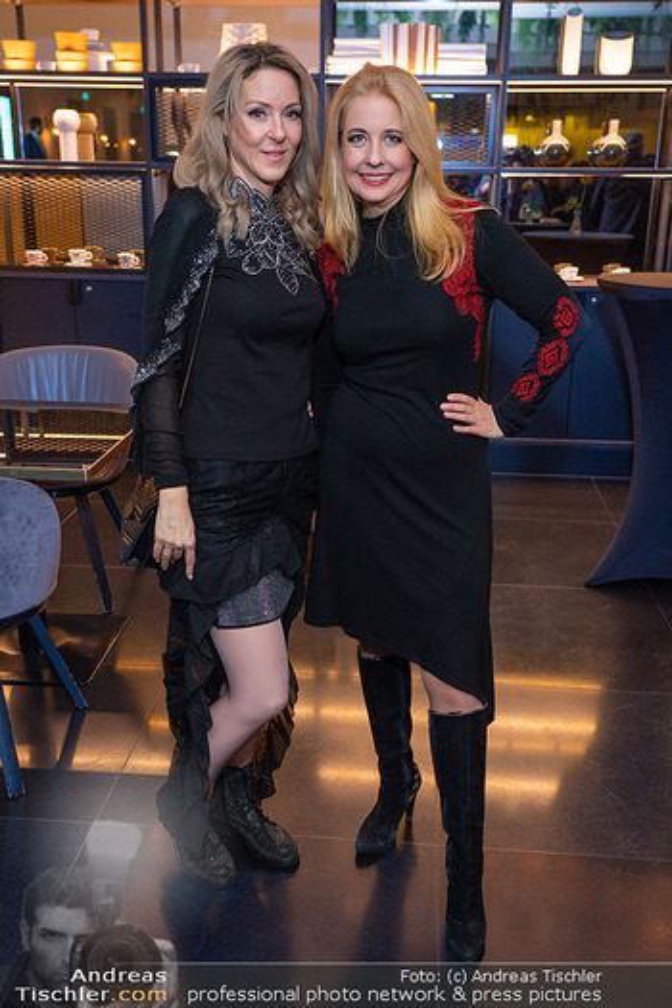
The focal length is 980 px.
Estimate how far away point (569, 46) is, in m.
4.702
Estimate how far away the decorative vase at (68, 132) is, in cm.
511.3
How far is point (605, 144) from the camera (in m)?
4.809
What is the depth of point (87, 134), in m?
5.229
